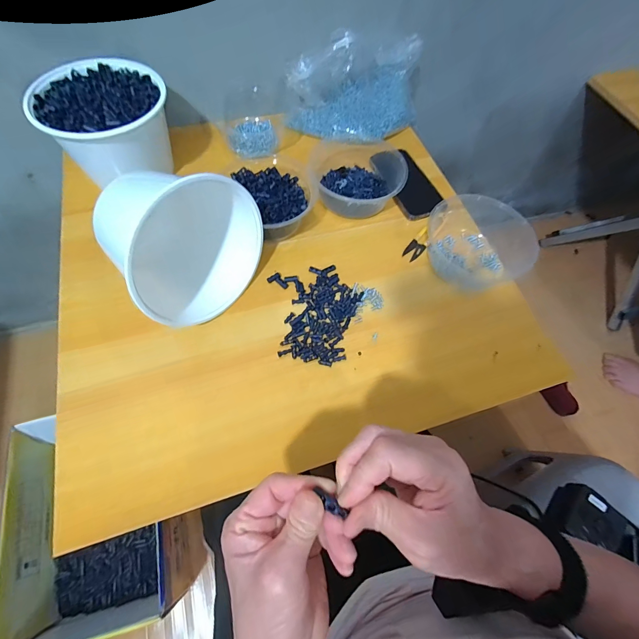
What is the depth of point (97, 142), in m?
0.43
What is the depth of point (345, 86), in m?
0.51
